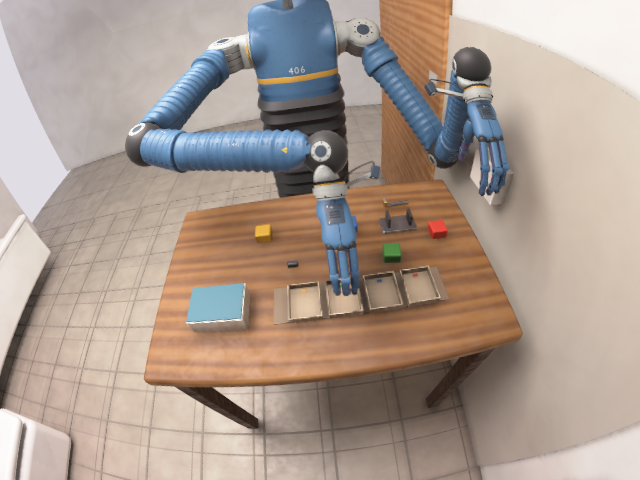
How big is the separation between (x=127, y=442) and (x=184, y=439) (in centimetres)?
34.7

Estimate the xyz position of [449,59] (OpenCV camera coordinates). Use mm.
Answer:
(457, -637, 886)

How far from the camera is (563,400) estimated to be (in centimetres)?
49.8

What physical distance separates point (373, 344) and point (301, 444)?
2.746 feet

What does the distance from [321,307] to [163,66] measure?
3370mm

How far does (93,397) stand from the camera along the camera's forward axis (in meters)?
1.248

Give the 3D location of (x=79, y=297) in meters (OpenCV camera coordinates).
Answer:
(-1.786, 0.427, 1.761)

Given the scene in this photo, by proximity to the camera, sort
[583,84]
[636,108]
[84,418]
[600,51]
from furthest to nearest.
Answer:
[84,418] → [583,84] → [600,51] → [636,108]

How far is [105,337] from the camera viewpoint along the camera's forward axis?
1.526m

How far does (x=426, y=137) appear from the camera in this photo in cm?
95.8

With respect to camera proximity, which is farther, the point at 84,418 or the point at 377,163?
the point at 377,163

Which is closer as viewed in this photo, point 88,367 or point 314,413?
point 314,413

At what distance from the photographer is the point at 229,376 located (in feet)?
1.937

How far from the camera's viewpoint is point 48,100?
258.1 cm

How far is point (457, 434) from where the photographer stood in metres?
1.044

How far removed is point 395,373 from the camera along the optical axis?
128.9 centimetres

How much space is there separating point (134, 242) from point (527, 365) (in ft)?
8.224

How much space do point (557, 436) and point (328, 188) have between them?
2.715 feet

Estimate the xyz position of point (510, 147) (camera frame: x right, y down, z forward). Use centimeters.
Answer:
(50.5, -24.5, 67.9)

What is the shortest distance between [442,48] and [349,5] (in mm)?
2303

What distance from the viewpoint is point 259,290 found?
0.741 m

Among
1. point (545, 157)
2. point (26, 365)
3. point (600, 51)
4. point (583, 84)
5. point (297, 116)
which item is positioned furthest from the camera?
point (26, 365)

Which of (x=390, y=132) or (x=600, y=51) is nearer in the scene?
(x=600, y=51)
